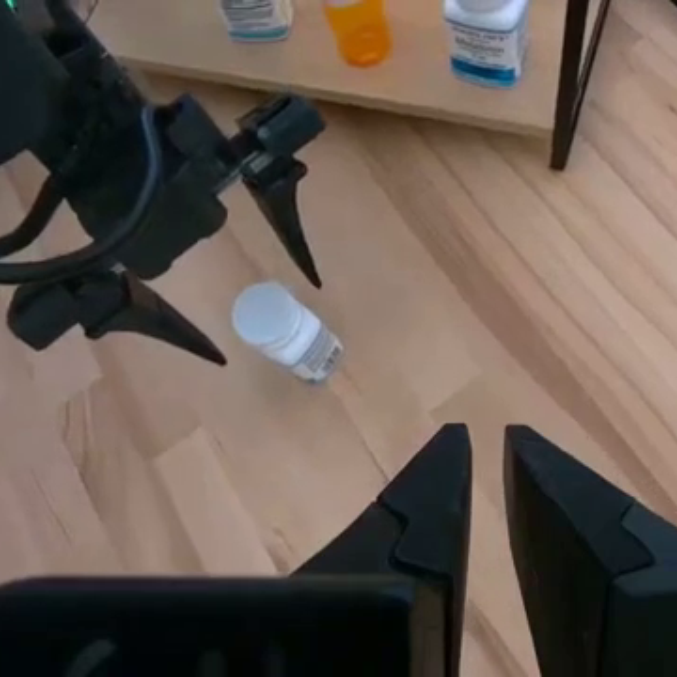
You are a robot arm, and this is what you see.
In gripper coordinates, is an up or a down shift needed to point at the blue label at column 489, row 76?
up

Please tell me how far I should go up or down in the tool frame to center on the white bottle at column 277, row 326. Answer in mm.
down 61 mm

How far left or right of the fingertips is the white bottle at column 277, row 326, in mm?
left 101 mm

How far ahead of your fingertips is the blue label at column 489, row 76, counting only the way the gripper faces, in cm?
35.8 cm

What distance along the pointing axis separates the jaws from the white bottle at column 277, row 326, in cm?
23.9 cm

